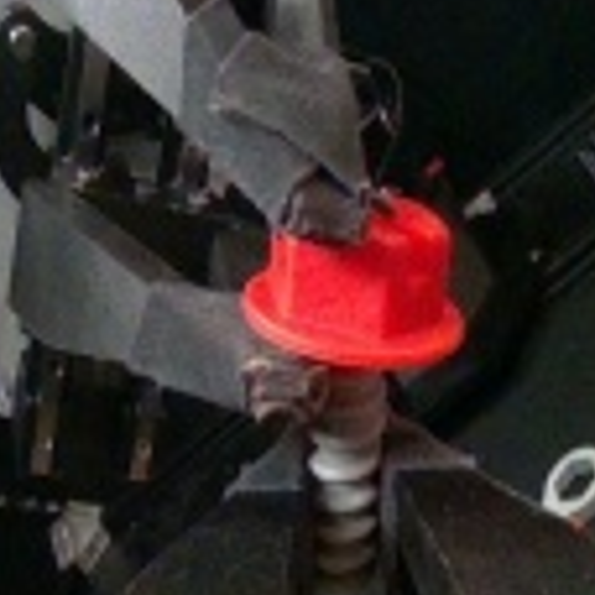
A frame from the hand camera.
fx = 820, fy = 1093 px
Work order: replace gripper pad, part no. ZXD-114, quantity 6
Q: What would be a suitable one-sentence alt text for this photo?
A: A close-up from a robot's gripper shows its dark fingers around a brightly coloured flanged part above a pale ribbed shaft.
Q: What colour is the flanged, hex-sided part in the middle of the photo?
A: Bright red
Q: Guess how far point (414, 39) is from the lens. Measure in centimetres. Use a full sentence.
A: The range from the camera to point (414, 39) is 81.1 centimeters.
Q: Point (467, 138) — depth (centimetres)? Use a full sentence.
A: Measured from the camera, point (467, 138) is 83.8 centimeters away.
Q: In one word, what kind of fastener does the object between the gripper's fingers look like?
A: Bolt
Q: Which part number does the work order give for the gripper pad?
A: ZXD-114
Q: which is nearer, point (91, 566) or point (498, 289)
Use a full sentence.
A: Of point (91, 566) and point (498, 289), nearest the camera position is point (498, 289).
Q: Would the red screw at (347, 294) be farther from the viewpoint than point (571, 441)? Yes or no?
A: No.
